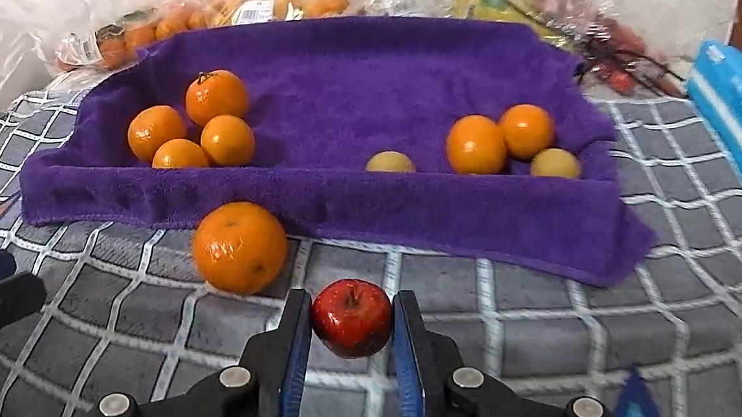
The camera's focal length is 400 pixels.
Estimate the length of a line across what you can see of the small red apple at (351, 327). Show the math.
Actual size ≈ 2.3 cm
Opposite edges: (351, 278), (351, 358)
Size in pixels = 358 - 278 = 80 px
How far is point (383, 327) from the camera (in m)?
0.106
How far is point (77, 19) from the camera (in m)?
0.294
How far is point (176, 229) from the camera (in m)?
0.204
